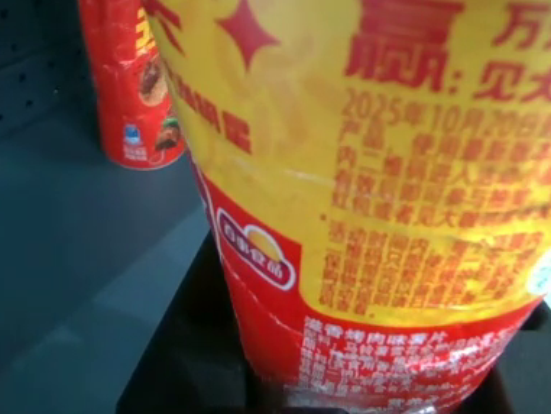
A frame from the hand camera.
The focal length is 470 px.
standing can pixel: (132, 73)
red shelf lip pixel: red shelf lip not visible
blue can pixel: not in view
